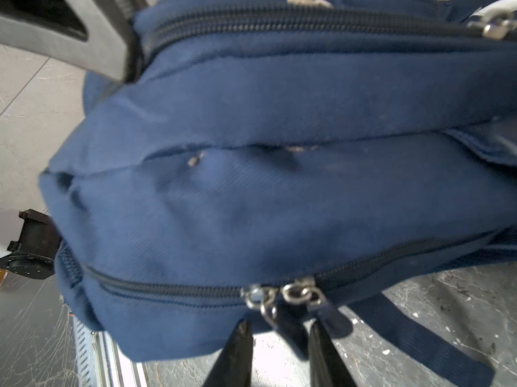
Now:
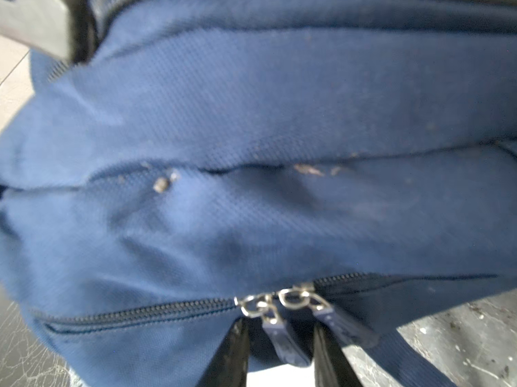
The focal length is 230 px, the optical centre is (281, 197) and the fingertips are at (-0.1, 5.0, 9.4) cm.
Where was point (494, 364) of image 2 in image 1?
[482, 342]
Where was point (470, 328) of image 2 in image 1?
[459, 310]
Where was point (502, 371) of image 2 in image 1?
[489, 348]
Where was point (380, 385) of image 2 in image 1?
[377, 367]
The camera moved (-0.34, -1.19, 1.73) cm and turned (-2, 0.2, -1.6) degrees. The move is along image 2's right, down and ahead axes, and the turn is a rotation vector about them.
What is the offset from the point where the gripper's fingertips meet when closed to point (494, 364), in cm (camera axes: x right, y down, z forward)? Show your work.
Same point in image 1: (482, 342)
Lens distortion: small
Corrected for the turn = (482, 342) rotated by (2, -0.2, 1.6) degrees = (472, 336)
Shift in y = 336 - 364 = -28 px
Pixels from centre = 336 - 197 = 139 px
Depth = (focal length * move down - pixels from centre * move ahead) / shift = (230 * (-1.19) - 139 * 1.73) / (-28) = (-273.7 - 240.47) / (-28) = -514.17 / (-28) = 18.4 cm
Right of the camera ~ 17.1 cm
Down from the camera ~ 12.5 cm
Offset = (right, down, depth) - fingertips = (17.1, 12.5, 18.4) - (-0.1, 5.0, 9.4) = (17.2, 7.5, 9.0) cm
Between the fingers? no
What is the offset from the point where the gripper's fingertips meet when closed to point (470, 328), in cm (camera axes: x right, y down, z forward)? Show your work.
Same point in image 1: (459, 310)
Lens distortion: small
Corrected for the turn = (459, 310) rotated by (2, -0.2, 1.6) degrees = (452, 305)
Shift in y = 305 - 328 = -23 px
Pixels from centre = 305 - 197 = 108 px
Depth = (focal length * move down - pixels from centre * move ahead) / shift = (230 * (-1.19) - 108 * 1.73) / (-23) = (-273.7 - 186.84) / (-23) = -460.54 / (-23) = 20.0 cm
Right of the camera ~ 16.5 cm
Down from the camera ~ 10.6 cm
Offset = (right, down, depth) - fingertips = (16.5, 10.6, 20.0) - (-0.1, 5.0, 9.4) = (16.6, 5.6, 10.6) cm
Between the fingers? no
